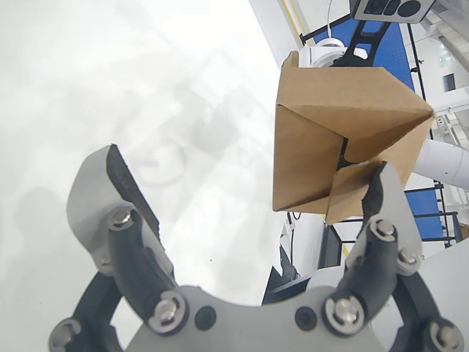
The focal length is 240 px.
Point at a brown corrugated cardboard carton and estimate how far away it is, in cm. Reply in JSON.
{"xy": [324, 107], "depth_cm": 11.5}
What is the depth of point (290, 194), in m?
0.158
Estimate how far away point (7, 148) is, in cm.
18.2
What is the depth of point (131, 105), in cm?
29.5
